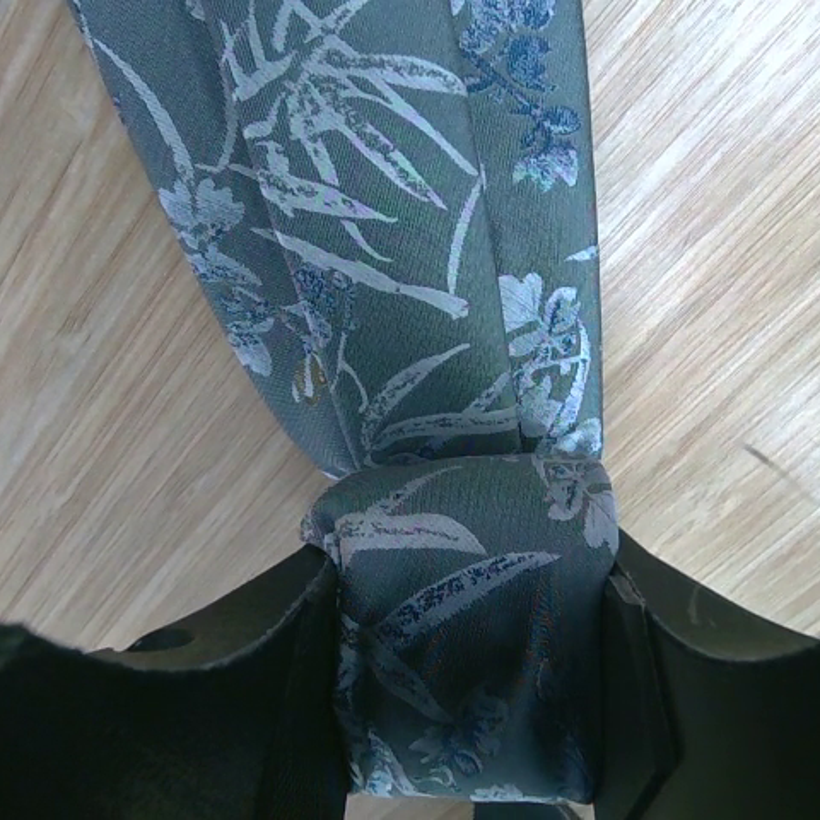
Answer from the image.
distance gripper fingertips→the fabric at column 369, row 166? Approx. 75 mm
